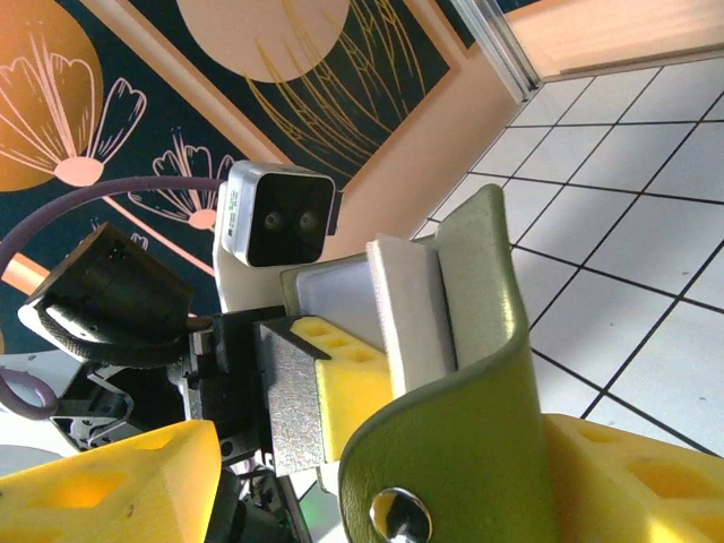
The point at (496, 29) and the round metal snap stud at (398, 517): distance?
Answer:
84.0 centimetres
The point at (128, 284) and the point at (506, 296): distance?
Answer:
19.9 centimetres
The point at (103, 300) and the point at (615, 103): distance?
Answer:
62.5 centimetres
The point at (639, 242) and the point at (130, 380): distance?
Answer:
44.3 centimetres
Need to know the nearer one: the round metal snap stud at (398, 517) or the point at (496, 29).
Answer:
the round metal snap stud at (398, 517)
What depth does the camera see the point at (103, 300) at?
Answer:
21.3 centimetres
